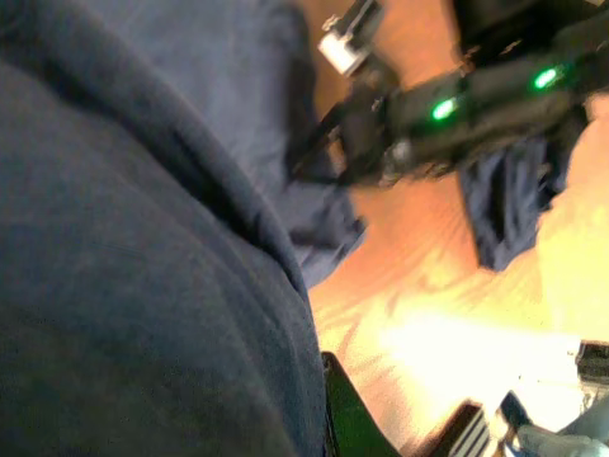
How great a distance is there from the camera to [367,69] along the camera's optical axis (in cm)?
29.7

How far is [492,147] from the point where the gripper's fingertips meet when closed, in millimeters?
222

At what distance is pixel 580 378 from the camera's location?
8.046 feet

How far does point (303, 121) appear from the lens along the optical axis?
1.212 feet

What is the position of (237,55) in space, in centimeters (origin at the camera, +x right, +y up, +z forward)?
(-5.2, 13.6, 32.3)

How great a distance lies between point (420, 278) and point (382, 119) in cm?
28.1

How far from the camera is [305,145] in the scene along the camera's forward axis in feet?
1.08

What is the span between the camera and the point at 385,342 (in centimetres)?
45.3

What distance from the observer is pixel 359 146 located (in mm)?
269

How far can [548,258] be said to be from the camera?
77.0cm

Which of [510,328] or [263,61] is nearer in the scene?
[263,61]

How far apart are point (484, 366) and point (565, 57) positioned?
20.27 inches

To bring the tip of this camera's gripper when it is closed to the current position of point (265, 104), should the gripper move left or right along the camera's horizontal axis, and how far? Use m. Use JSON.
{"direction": "left", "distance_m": 0.032}

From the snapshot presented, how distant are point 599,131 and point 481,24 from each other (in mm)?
556

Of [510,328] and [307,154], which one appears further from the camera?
[510,328]

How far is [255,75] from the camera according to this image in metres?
0.34

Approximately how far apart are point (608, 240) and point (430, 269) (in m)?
0.40

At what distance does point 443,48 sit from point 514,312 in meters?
0.44

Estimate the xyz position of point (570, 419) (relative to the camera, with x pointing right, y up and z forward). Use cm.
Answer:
(132.1, -95.0, 202.1)

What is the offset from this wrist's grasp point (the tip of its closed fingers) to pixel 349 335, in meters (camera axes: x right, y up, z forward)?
(0.046, -0.074, 0.321)

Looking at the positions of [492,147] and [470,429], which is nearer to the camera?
[492,147]

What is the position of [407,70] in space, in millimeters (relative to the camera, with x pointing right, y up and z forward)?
(130, 199, 517)

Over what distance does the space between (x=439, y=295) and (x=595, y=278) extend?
0.39m

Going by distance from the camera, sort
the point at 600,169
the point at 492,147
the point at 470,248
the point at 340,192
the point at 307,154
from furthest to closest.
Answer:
1. the point at 600,169
2. the point at 470,248
3. the point at 340,192
4. the point at 307,154
5. the point at 492,147

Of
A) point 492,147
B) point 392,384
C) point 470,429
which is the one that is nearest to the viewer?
point 492,147

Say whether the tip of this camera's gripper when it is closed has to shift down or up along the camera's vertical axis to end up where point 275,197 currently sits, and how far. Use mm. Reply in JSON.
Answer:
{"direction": "up", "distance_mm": 60}

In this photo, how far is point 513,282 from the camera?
2.288 feet
